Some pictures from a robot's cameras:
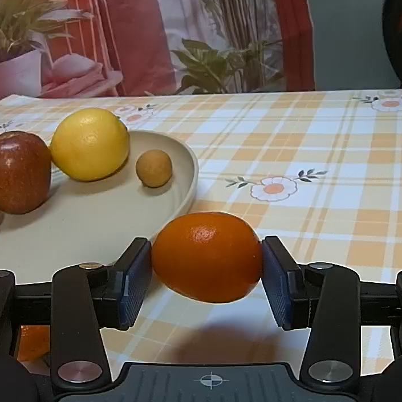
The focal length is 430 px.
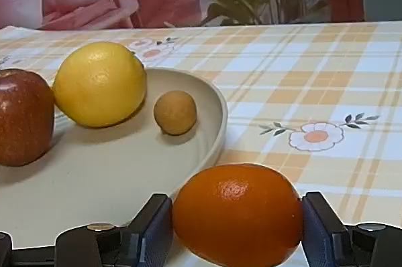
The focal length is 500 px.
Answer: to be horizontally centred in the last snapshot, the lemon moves right.
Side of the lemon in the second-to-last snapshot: left.
